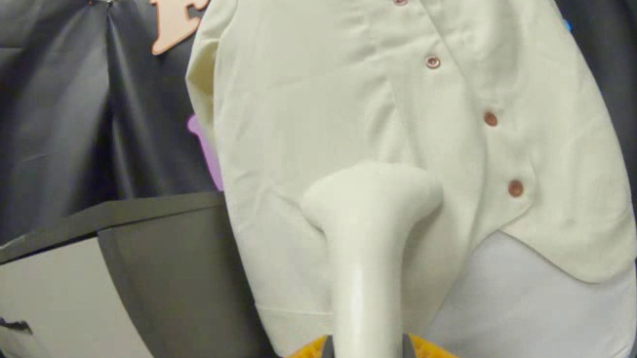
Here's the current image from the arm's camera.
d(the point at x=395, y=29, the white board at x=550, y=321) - 371mm
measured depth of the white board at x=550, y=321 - 215mm
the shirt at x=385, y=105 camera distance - 285mm
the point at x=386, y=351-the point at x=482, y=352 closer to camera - the point at x=386, y=351
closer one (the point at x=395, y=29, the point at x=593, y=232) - the point at x=593, y=232
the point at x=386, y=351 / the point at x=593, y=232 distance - 256mm
